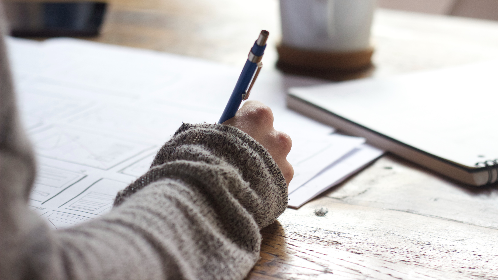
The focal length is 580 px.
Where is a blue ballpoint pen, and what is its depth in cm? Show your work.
Location: (246, 77)
Edges: (222, 122), (267, 31)
Apparent span = sqrt((267 - 222)^2 + (122 - 31)^2) = 102 px
True span: about 7.6 cm
Depth = focal length * true span / apparent span = 580 * 7.6 / 102 = 43.2 cm
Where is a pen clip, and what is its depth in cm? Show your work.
Location: (252, 81)
Edges: (243, 100), (261, 62)
Apparent span = sqrt((261 - 243)^2 + (100 - 62)^2) = 42 px
True span: about 3.2 cm
Depth = focal length * true span / apparent span = 580 * 3.2 / 42 = 44.2 cm
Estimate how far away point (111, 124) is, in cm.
59.7
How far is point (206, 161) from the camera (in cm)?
38.3
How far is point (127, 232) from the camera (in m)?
0.334
